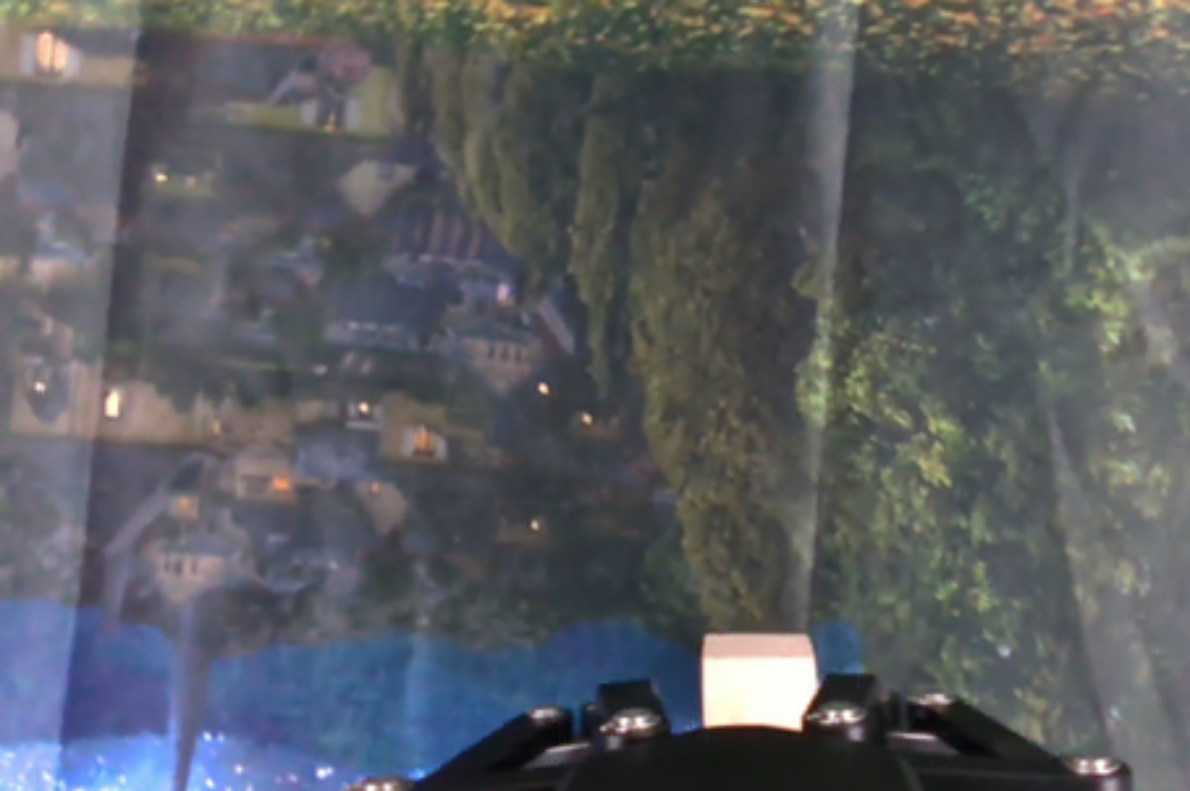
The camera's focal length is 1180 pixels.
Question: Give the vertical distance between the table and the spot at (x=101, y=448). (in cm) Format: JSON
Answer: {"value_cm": 0.0}

